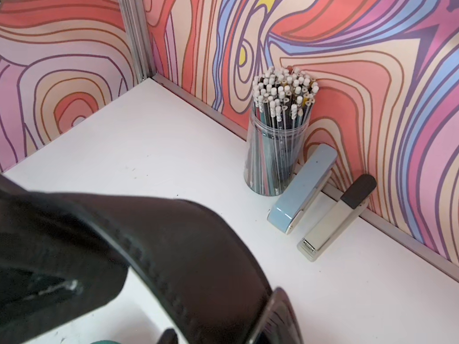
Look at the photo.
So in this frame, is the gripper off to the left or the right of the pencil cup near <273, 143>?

left

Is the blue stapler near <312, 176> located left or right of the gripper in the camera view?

right

